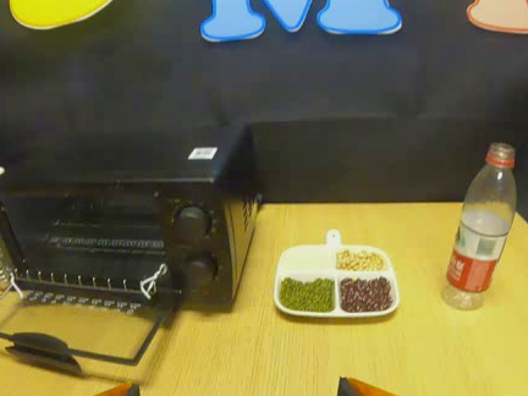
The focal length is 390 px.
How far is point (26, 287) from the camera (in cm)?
47.4
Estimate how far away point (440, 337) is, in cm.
37.6
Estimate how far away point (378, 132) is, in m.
0.589
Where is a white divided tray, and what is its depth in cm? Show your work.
Position in the image: (309, 263)
Endpoints: (275, 273), (394, 273)
Size in the image = 394 - 275 = 119 px
Actual size ≈ 15.9 cm
Distance = focal length × actual size / size in the image = 390 × 15.9 / 119 = 52.1 cm
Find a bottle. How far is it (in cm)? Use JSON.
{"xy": [489, 198], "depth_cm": 34.6}
